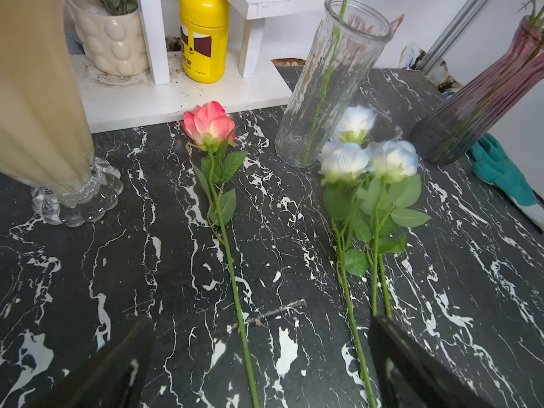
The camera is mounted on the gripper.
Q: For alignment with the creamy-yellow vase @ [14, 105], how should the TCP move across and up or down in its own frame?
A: left: 15.4 cm, then up: 7.3 cm
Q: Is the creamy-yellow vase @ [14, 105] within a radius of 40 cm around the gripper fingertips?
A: yes
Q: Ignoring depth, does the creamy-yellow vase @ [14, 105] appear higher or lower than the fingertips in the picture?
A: higher
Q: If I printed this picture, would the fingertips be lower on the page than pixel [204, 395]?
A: no
